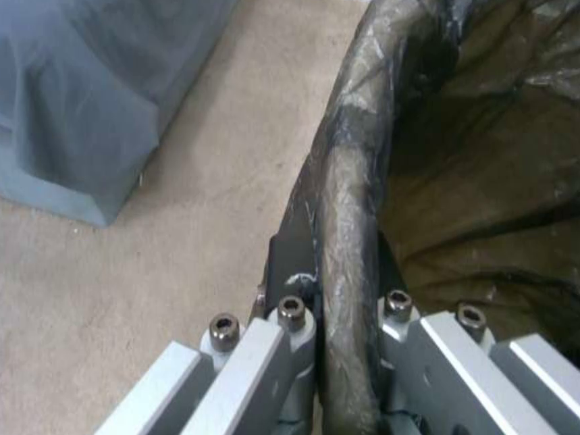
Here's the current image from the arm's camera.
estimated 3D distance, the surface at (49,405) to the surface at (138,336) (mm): 128
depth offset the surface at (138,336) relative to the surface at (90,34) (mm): 87
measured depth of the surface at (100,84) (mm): 410
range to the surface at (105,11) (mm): 423
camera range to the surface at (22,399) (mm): 439
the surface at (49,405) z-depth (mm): 437
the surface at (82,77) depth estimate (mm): 393
